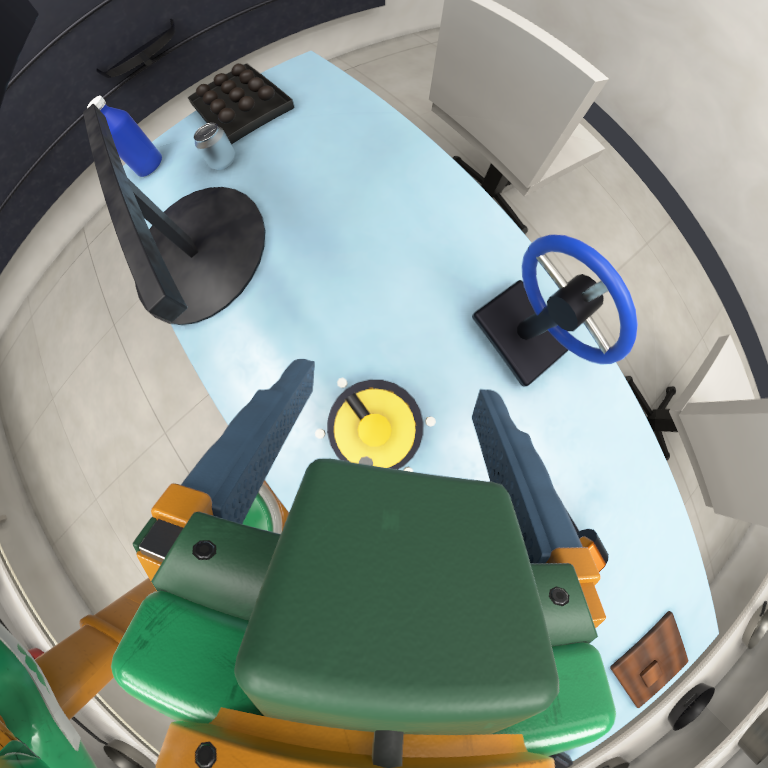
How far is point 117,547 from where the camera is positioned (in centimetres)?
119.3

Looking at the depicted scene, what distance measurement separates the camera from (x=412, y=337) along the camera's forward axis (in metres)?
0.490

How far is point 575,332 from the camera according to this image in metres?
0.494

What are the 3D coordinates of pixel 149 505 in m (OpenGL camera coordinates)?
(-1.030, -0.534, -1.215)

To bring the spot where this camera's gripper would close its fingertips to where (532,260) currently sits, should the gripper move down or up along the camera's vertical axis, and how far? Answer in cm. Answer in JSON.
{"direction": "up", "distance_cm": 13.6}

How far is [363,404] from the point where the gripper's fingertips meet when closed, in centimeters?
21.4

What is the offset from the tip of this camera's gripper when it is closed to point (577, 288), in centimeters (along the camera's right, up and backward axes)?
(19.1, 10.0, -13.7)

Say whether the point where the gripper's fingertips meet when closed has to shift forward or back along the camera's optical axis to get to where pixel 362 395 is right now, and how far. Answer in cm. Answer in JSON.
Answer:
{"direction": "forward", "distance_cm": 21.5}

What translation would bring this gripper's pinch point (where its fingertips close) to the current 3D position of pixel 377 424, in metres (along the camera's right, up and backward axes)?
(-0.013, -0.041, -0.203)

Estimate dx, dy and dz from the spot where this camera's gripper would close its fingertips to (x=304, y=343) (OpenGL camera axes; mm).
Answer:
(-120, 61, -319)

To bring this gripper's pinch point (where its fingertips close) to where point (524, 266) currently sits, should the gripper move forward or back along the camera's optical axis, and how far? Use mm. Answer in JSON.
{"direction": "forward", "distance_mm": 183}

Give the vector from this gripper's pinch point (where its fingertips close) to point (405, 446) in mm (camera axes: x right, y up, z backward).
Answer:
(18, -66, -211)

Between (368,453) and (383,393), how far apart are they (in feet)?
0.225

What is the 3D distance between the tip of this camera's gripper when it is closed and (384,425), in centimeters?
20.8

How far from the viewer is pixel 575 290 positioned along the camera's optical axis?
0.305 meters

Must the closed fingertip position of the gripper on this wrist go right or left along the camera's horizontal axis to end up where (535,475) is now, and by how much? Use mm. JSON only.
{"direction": "right", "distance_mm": 44}

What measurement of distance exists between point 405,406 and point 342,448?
84mm

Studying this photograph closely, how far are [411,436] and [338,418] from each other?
0.083 meters

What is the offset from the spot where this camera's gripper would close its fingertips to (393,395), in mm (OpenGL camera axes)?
(5, -10, -215)

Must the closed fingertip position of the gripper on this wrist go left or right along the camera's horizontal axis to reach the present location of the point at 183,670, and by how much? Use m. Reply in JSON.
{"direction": "left", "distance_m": 0.034}
